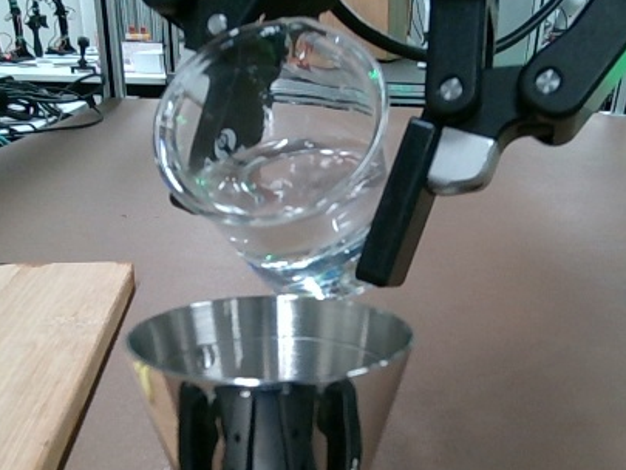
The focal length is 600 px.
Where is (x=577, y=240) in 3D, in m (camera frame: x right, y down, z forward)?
(0.248, 0.005, 0.551)

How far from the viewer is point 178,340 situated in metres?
0.131

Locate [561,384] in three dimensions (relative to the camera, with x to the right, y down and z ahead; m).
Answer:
(0.138, 0.083, 0.321)

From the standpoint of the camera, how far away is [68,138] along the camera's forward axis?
94.6 centimetres

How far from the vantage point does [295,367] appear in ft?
0.455

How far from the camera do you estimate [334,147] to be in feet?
0.582

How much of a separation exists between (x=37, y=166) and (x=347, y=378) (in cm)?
76.3

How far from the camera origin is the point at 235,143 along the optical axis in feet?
0.590

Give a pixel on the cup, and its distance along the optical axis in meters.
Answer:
(272, 155), 0.179 meters

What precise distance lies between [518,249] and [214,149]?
1.332 feet

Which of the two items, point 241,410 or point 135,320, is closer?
point 241,410

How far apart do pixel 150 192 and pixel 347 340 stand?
564 mm

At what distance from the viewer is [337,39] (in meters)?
0.173

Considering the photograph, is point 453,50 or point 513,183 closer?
point 453,50

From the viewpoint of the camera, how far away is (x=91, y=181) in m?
0.698

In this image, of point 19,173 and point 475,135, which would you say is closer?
point 475,135

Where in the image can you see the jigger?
(272, 370)

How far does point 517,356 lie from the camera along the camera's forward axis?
0.350 meters
